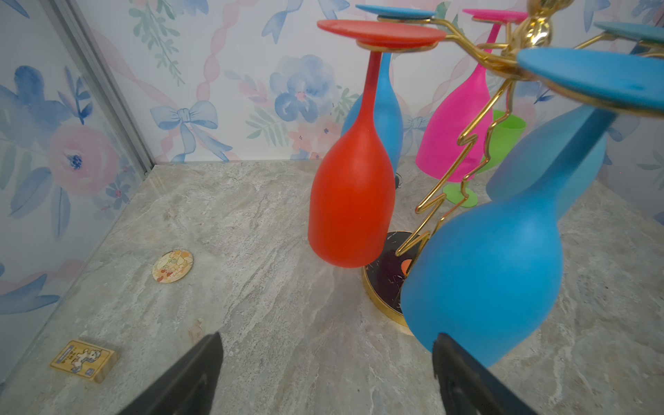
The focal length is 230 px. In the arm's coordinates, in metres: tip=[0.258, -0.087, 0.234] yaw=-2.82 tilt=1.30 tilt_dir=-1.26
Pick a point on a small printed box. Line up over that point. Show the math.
Small printed box: at (84, 359)
Spot straight below the gripper: below the picture
Offset right in the picture ≈ -0.271 m
Offset up in the picture ≈ 0.062 m
Picture right, in the arm's axes = (cos(yaw), sin(yaw)) = (cos(-2.82), sin(-2.82)) = (-0.949, -0.316)
Picture up, in the arm's axes = (-sin(yaw), cos(yaw)) = (0.316, -0.949)
Move = offset right × picture right + offset up × picture up = -0.271 × (-0.949, -0.316) + 0.062 × (0.316, -0.949) = (0.277, 0.027) m
Goal = tip + move = (0.258, -0.087) + (0.277, 0.027) = (0.535, -0.060) m
Length of the move = √(0.277² + 0.027²) = 0.278 m
Lined up before moving (within 0.02 m)? 0.278 ≥ 0.02, so no
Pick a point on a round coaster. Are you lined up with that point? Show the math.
Round coaster: at (174, 264)
Spot straight below the gripper: below the picture
Offset right in the picture ≈ -0.229 m
Offset up in the picture ≈ 0.191 m
Picture right, in the arm's axes = (cos(yaw), sin(yaw)) = (cos(-2.82), sin(-2.82)) = (-0.949, -0.316)
Picture up, in the arm's axes = (-sin(yaw), cos(yaw)) = (0.316, -0.949)
Move = offset right × picture right + offset up × picture up = -0.229 × (-0.949, -0.316) + 0.191 × (0.316, -0.949) = (0.278, -0.109) m
Goal = tip + move = (0.258, -0.087) + (0.278, -0.109) = (0.536, -0.196) m
Length of the move = √(0.278² + (-0.109)²) = 0.299 m
Lined up (within 0.02 m)? 0.299 ≥ 0.02, so no
